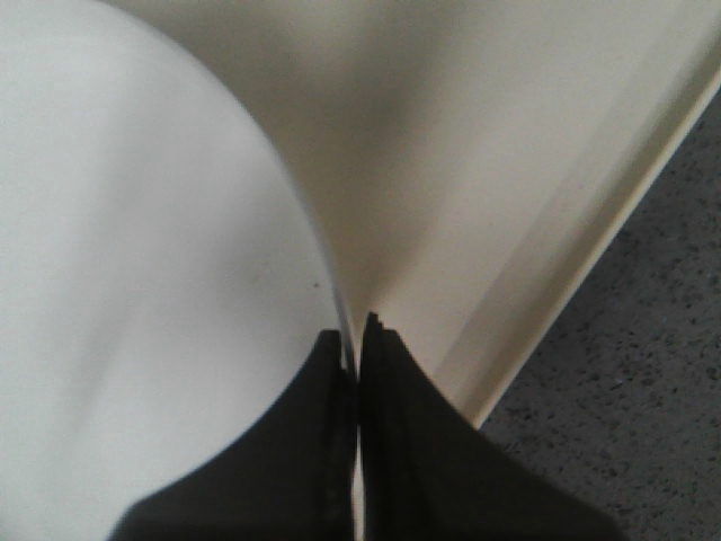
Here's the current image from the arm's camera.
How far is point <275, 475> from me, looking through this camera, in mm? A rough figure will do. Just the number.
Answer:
66
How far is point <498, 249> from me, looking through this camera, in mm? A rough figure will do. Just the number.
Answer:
170
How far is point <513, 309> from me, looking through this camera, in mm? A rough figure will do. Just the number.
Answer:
170
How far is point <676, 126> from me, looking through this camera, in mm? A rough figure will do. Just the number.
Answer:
155
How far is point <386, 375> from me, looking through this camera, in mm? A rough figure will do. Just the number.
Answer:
101
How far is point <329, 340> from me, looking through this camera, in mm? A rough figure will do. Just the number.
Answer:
119
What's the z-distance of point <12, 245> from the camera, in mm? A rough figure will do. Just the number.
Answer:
177
